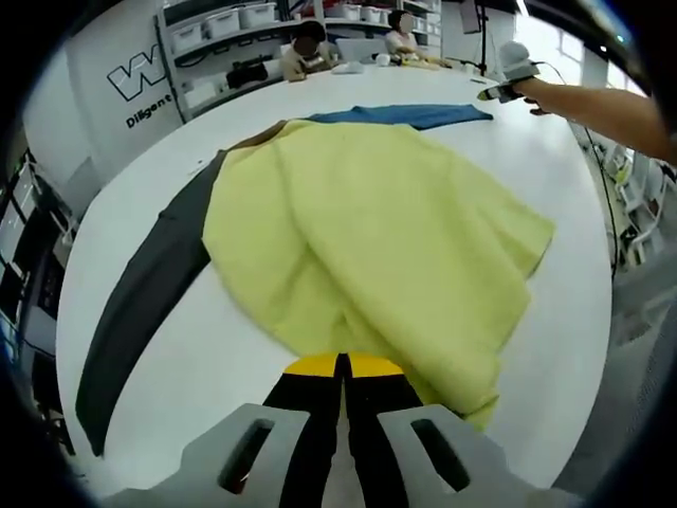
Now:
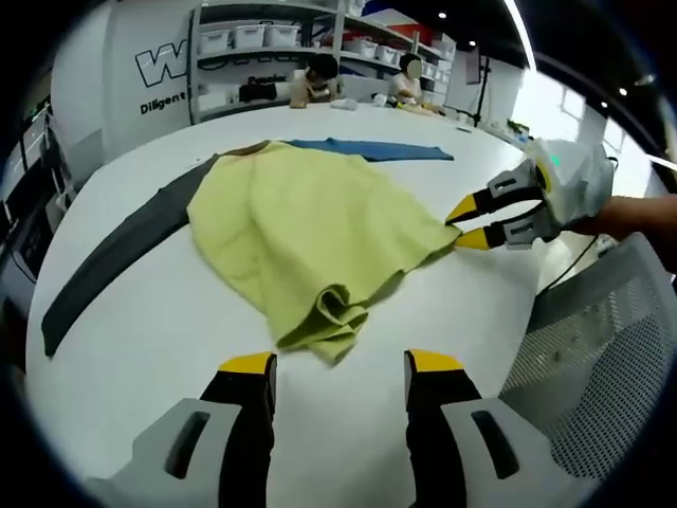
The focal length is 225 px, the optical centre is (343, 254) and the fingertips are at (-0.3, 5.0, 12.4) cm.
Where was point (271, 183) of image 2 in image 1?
[312, 175]
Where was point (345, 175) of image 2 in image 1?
[403, 152]
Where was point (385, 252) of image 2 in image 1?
[506, 265]
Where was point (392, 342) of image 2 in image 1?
[533, 396]
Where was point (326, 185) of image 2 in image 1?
[390, 173]
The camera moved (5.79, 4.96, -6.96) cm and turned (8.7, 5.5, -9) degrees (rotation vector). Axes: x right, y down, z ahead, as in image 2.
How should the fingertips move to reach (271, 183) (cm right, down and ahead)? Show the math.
In image 1: (312, 175)
Lens distortion: too large to triangulate
Depth by eye ≈ 28.2 cm
Right of the camera ≈ -9.7 cm
Down from the camera ≈ -9.5 cm
From the fingertips = (right, down, depth) - fingertips = (-9.7, -9.5, 28.2) - (-0.3, 5.0, 12.4) = (-9.4, -14.5, 15.8) cm
Between the fingers? no
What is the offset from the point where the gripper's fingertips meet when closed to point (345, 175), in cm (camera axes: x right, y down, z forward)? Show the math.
In image 1: (403, 152)
Lens distortion: too large to triangulate
Depth by eye ≈ 31.0 cm
Right of the camera ≈ 0.3 cm
Down from the camera ≈ -11.3 cm
From the fingertips = (right, down, depth) - fingertips = (0.3, -11.3, 31.0) - (-0.3, 5.0, 12.4) = (0.6, -16.3, 18.6) cm
Between the fingers? no
